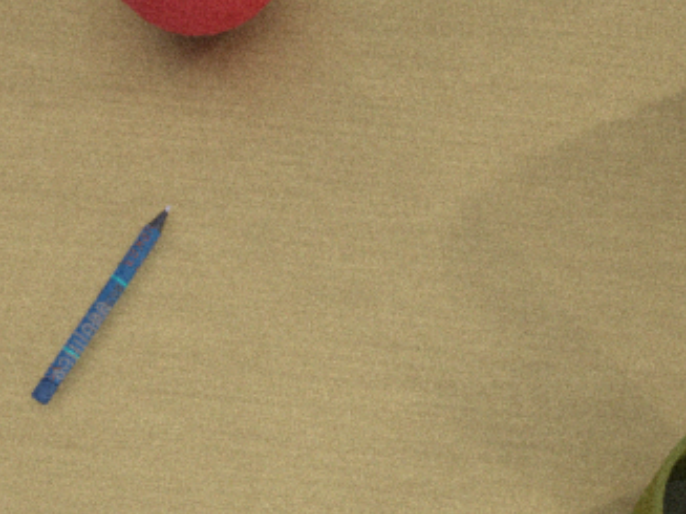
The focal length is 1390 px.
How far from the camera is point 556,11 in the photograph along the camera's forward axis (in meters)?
0.601

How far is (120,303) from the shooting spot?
1.851 feet

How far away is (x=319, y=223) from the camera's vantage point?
57.4 centimetres

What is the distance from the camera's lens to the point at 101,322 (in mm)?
557

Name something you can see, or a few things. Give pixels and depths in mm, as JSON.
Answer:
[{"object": "pen", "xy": [99, 309], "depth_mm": 556}]

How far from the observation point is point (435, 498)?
0.544 metres
